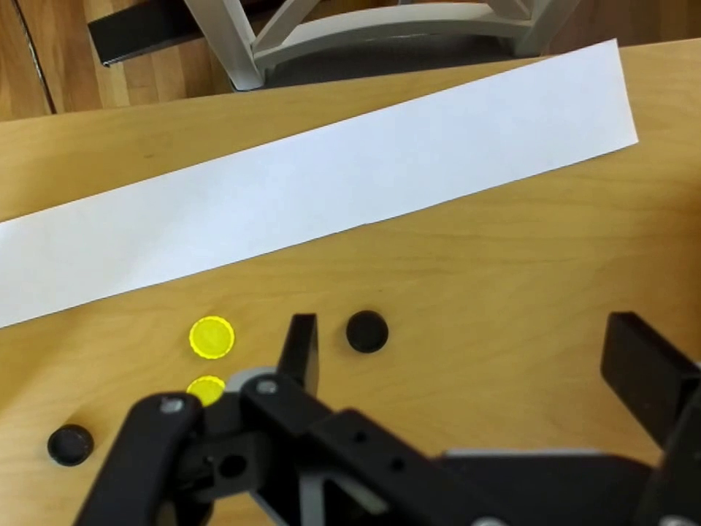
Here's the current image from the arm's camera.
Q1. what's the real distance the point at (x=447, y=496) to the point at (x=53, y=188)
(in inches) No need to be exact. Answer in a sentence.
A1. Measured point to point, the point at (x=447, y=496) and the point at (x=53, y=188) are 15in apart.

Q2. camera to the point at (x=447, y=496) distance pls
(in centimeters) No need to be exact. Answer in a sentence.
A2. The point at (x=447, y=496) has a depth from the camera of 7cm.

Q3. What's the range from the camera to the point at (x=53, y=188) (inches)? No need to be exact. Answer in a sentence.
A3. The z-distance from the camera to the point at (x=53, y=188) is 15in.

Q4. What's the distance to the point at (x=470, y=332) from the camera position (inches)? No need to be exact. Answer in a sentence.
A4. The range from the camera to the point at (x=470, y=332) is 16in.

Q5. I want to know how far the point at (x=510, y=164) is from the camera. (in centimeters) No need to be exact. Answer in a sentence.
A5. The distance between the lens and the point at (x=510, y=164) is 38cm.

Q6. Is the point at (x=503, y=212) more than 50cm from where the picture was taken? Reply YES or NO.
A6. NO

